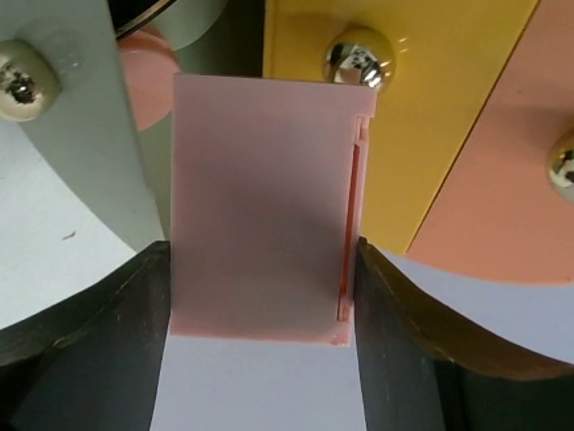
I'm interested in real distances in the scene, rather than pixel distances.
> What is the distance between the spot at pixel x=396, y=9 and the spot at pixel x=370, y=415, measured point to point?
11.0 centimeters
> As seen in the photo, which lies farther from the camera: the spot at pixel x=245, y=347 or the spot at pixel x=370, y=415?
The spot at pixel x=245, y=347
> Please report the distance between the lens and the spot at pixel x=103, y=287.
10.5 centimeters
